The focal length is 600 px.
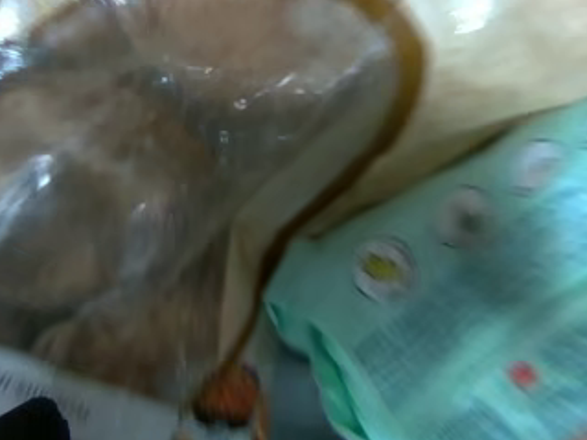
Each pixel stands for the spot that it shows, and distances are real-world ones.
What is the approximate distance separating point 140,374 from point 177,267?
22 millimetres

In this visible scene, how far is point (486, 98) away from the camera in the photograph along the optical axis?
0.116 meters

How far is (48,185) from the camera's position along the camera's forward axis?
4.46 inches

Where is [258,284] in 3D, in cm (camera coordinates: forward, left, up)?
(13.0, 0.7, -1.4)

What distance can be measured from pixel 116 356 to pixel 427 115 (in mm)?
77

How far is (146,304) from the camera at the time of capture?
0.400ft

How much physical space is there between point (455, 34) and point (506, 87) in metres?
0.018

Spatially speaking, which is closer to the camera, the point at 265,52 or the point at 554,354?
the point at 265,52

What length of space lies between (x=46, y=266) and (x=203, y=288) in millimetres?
29

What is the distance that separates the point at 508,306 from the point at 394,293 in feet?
0.083

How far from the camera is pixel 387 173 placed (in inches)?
4.95

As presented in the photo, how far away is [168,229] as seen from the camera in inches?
4.62

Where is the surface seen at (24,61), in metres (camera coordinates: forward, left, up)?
(0.111, 0.047, 0.028)

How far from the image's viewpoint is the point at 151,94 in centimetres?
11.0

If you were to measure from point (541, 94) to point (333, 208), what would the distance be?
4.9cm

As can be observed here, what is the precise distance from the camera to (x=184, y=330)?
0.403 feet

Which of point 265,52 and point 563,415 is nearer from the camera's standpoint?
point 265,52

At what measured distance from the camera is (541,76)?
0.114m

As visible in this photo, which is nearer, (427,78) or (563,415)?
(427,78)

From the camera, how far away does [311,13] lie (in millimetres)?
103

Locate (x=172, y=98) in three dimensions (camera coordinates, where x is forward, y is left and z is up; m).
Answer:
(0.110, 0.022, 0.022)
